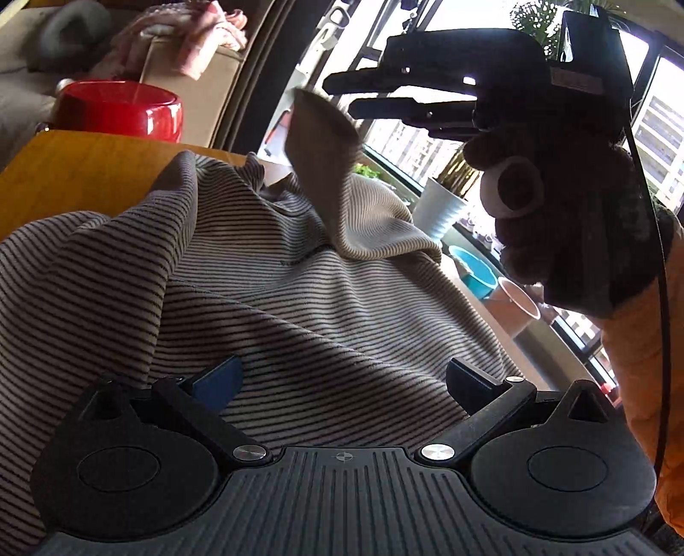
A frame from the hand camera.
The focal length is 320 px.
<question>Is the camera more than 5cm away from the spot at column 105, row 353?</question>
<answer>Yes</answer>
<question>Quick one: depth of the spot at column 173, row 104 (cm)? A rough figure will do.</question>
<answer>40cm</answer>
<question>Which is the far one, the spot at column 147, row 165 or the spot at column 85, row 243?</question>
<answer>The spot at column 147, row 165</answer>
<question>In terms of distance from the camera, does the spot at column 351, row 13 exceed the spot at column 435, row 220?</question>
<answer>Yes</answer>
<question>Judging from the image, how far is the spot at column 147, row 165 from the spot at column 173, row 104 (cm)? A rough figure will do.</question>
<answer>23cm</answer>
